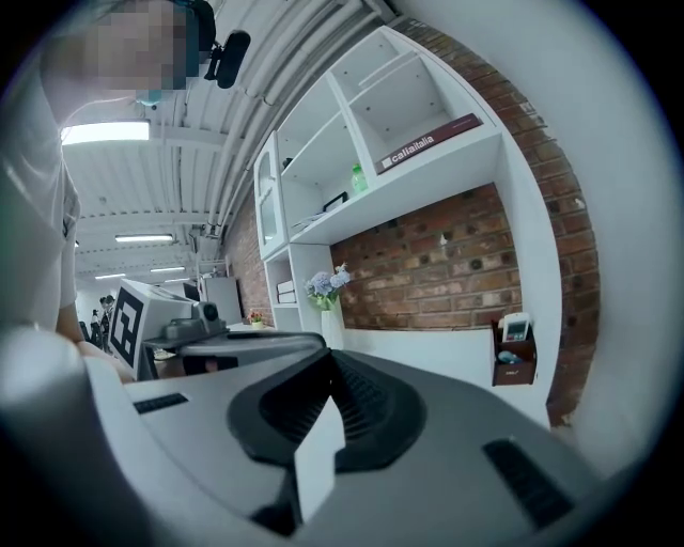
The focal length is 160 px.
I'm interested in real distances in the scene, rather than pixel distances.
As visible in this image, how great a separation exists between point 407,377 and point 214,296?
2852mm

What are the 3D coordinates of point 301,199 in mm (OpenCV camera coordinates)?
(-140, -345, 719)

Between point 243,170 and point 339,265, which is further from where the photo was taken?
point 243,170

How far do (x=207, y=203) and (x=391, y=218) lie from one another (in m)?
3.254

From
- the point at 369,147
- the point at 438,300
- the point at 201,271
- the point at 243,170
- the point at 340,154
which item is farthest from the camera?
the point at 201,271

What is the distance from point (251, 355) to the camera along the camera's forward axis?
9.0 centimetres

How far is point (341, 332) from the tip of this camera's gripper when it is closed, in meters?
0.539

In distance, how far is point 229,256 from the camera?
301.0 cm

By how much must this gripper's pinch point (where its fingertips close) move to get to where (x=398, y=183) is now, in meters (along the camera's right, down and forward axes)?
(0.157, -0.255, 0.218)

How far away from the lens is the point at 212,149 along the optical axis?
125.4 centimetres

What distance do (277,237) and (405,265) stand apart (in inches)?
21.37

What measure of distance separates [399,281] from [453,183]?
40.8 centimetres

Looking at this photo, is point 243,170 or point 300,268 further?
point 243,170

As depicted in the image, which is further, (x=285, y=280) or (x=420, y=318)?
(x=285, y=280)

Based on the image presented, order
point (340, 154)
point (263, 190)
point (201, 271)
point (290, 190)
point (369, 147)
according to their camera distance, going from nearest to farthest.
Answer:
point (369, 147), point (340, 154), point (290, 190), point (263, 190), point (201, 271)

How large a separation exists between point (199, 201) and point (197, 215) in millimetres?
413

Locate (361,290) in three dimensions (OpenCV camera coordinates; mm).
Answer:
(146, 86, 775)

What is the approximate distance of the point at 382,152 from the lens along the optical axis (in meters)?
0.416

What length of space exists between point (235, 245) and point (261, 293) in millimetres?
1324

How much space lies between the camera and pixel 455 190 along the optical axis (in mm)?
374

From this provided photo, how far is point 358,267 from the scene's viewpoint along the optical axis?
778 mm

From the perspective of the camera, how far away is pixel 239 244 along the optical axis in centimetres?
233.3

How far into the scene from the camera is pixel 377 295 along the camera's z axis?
28.11 inches

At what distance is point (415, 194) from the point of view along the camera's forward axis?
15.38 inches

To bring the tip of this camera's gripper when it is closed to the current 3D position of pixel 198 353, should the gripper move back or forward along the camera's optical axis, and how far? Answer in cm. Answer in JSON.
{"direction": "back", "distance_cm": 2.4}

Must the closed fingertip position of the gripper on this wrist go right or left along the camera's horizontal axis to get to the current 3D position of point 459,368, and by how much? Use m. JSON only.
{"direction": "right", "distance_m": 0.371}

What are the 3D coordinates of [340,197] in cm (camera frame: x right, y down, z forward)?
(4.1, -35.4, 71.9)
